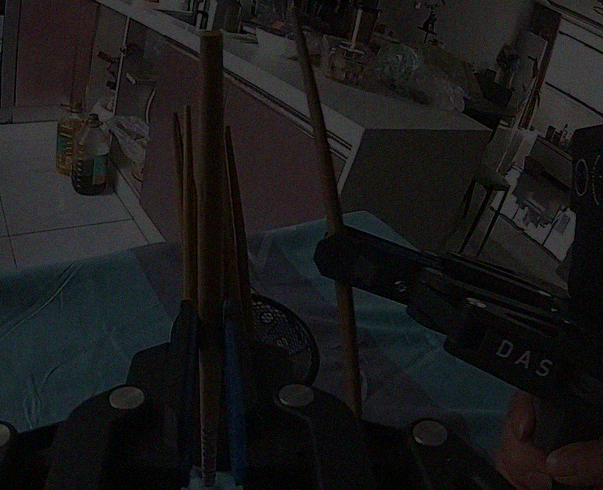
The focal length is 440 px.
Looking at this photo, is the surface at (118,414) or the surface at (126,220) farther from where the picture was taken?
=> the surface at (126,220)
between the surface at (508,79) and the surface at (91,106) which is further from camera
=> the surface at (508,79)
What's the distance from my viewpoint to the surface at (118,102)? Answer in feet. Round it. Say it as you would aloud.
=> five feet
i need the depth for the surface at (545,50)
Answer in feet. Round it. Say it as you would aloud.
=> seventeen feet
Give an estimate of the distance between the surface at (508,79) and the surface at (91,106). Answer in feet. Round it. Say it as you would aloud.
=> nineteen feet
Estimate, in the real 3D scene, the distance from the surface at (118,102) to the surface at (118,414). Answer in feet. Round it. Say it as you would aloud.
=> six feet
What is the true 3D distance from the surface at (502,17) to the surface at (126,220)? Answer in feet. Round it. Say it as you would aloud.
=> twenty feet
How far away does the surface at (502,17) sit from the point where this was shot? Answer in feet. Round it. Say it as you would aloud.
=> seventeen feet
